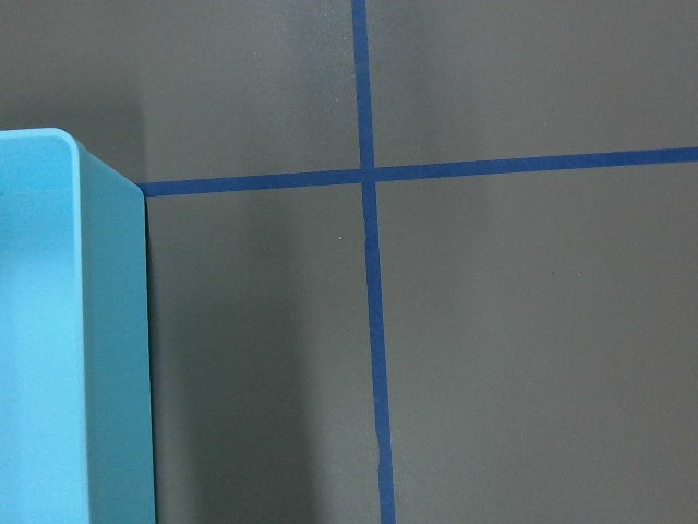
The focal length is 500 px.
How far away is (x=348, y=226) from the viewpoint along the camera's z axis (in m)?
0.369

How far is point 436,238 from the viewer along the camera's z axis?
36.7 centimetres

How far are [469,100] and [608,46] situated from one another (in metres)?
0.110

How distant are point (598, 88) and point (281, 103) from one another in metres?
0.233

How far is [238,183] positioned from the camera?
372mm

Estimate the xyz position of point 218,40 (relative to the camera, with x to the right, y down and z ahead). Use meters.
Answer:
(-0.098, -0.165, 0.378)

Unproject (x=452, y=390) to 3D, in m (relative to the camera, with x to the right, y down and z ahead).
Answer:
(0.074, 0.094, 0.362)

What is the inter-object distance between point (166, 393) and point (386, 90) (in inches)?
10.85

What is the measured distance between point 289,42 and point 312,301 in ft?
0.639

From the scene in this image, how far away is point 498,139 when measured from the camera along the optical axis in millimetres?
369

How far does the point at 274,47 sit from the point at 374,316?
0.214 m

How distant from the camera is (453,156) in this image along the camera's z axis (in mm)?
369

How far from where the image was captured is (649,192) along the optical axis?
0.364 meters

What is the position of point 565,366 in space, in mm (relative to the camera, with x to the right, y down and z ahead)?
(155, 76, 360)

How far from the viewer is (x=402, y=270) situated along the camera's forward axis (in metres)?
0.367

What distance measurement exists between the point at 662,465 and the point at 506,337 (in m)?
0.142

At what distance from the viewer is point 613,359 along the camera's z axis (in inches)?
14.16

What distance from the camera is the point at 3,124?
38.0 centimetres
